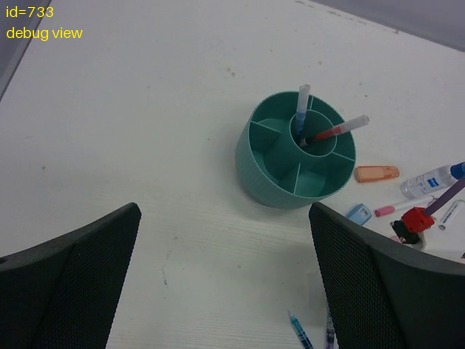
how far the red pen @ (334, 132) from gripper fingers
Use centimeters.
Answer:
23.4
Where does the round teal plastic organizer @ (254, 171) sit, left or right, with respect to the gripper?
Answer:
right
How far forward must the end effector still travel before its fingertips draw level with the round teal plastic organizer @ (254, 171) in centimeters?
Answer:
15.1
